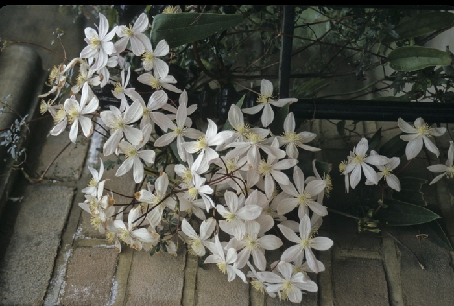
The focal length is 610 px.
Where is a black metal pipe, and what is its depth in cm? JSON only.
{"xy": [286, 50], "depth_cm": 61.9}
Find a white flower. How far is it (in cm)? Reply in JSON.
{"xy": [80, 112], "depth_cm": 60.3}
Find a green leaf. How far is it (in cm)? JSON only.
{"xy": [189, 26], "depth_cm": 61.2}
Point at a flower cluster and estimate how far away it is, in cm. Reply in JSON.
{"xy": [207, 166], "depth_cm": 56.9}
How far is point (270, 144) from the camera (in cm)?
59.1
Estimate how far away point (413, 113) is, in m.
0.635
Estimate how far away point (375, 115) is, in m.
0.644
